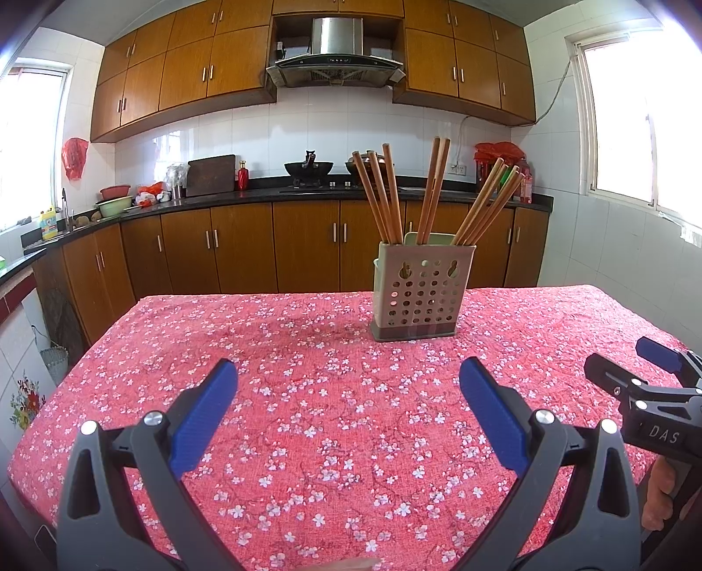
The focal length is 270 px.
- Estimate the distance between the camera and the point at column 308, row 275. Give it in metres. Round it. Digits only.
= 1.6
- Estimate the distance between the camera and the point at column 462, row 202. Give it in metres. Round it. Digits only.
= 1.5
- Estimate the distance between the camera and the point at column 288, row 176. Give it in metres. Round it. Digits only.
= 1.9
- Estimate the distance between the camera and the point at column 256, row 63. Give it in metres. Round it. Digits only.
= 1.2
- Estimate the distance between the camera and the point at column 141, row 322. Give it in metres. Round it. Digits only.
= 0.4
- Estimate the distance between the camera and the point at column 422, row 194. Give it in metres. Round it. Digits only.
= 1.5
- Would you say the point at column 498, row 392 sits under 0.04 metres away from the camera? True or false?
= False.
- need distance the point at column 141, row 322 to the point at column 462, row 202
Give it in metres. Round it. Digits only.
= 1.6
